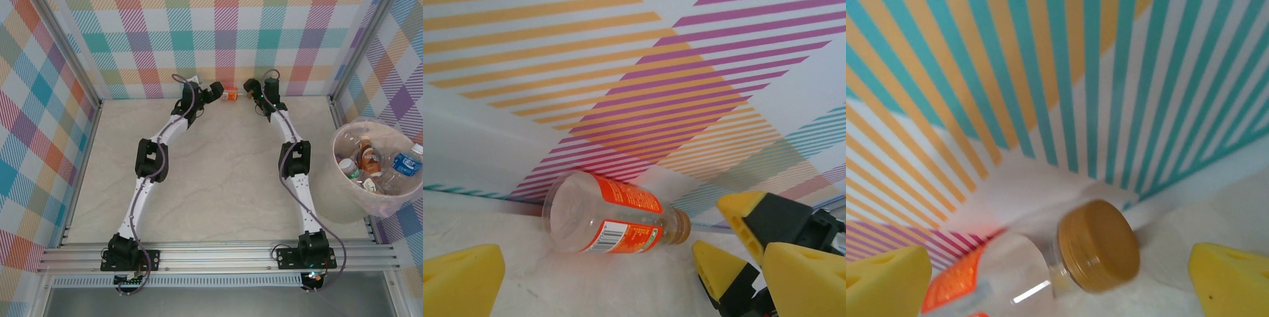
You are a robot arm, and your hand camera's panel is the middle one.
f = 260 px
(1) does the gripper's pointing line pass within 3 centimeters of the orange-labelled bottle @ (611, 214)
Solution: No.
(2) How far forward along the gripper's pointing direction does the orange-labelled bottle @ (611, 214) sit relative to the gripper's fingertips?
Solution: 8 centimeters in the pointing direction.
